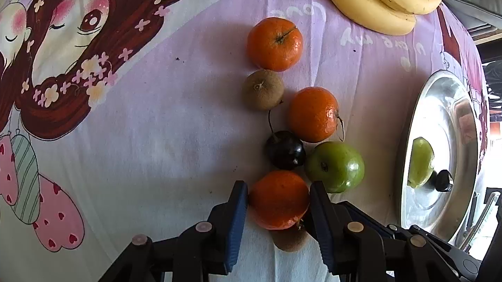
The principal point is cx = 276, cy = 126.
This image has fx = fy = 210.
Q: so where's the kiwi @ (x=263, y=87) relative to the camera? x, y, z please, in inches, axes x right, y down, z forward.
A: [-0.3, -1.1, 4.9]
